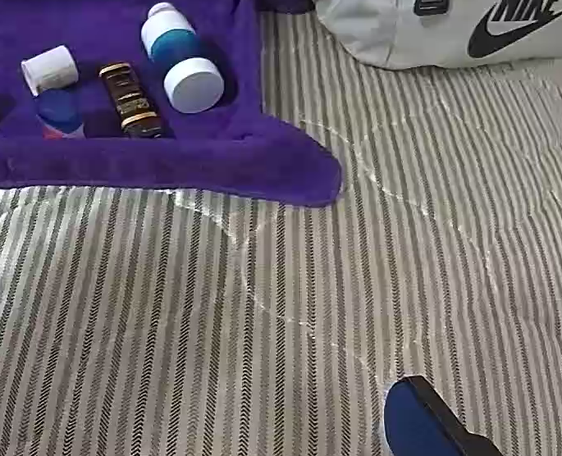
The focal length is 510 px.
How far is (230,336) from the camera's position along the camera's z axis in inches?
9.75

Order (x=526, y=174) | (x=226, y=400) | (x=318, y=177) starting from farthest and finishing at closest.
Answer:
(x=526, y=174) > (x=318, y=177) > (x=226, y=400)

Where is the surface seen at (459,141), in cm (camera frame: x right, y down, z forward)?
(13.2, -6.2, 35.0)

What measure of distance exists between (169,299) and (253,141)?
95 millimetres

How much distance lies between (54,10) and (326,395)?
0.367 meters

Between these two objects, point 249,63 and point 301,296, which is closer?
point 301,296

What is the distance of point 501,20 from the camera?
35.1 cm

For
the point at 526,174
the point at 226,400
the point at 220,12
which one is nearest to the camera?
the point at 226,400

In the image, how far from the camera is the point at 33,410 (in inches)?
8.20

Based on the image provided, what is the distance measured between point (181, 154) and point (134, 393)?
0.413ft

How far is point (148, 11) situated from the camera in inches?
15.00

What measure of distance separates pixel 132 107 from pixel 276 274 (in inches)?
5.55

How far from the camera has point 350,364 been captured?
248 millimetres

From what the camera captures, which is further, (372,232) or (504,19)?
(504,19)

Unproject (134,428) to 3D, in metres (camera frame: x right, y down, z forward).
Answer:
(-0.065, 0.094, 0.213)

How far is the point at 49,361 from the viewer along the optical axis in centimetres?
22.4

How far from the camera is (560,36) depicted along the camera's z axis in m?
0.412

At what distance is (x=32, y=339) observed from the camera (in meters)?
0.228

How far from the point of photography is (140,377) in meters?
0.228

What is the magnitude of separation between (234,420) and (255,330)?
0.158 ft

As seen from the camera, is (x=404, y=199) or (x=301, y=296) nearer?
(x=301, y=296)

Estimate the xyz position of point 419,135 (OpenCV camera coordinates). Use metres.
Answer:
(0.100, -0.064, 0.347)

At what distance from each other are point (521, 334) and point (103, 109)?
0.301 metres
